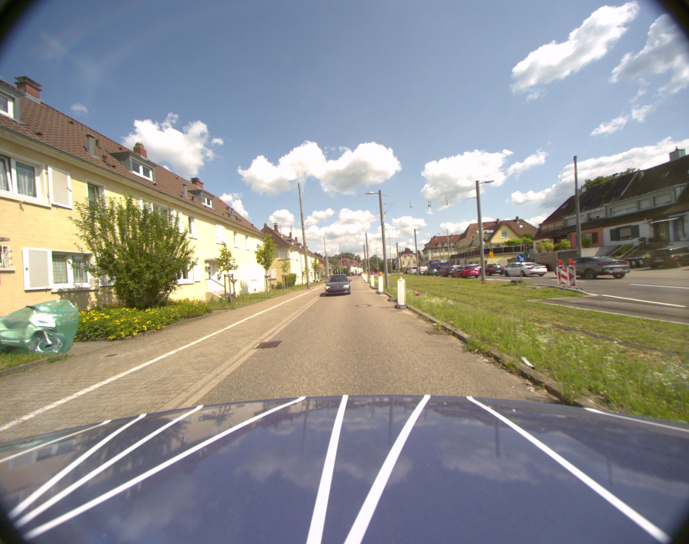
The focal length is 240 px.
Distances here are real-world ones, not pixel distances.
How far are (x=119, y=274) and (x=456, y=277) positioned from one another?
95.0 feet

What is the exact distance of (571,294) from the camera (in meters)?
11.2

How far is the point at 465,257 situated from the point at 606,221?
26.4 metres

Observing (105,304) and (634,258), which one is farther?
(634,258)

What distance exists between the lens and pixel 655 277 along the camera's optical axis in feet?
51.0

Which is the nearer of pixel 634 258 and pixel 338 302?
pixel 338 302

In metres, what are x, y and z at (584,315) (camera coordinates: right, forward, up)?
(7.42, 7.53, -1.26)

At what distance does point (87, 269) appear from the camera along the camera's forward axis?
25.5 ft

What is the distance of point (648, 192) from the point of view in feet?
85.6

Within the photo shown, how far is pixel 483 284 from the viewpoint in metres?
18.9

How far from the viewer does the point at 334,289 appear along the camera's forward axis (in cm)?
1635

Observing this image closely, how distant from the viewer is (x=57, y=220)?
849cm

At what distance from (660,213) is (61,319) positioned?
136ft

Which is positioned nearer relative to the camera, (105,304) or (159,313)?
(159,313)

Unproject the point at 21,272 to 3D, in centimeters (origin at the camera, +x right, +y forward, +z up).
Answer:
(-1003, 749, 7)

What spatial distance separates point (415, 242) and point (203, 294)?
3596 cm

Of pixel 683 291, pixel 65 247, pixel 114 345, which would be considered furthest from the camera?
pixel 683 291

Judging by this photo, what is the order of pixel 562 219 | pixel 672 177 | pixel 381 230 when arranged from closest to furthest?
pixel 381 230 → pixel 672 177 → pixel 562 219

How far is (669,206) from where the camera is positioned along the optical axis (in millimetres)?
23072

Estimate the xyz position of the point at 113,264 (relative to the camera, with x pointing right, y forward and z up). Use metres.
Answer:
(-7.67, 7.99, 0.35)

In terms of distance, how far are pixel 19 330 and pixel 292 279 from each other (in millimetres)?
30266

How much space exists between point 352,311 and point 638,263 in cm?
2781

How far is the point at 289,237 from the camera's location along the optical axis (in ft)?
170
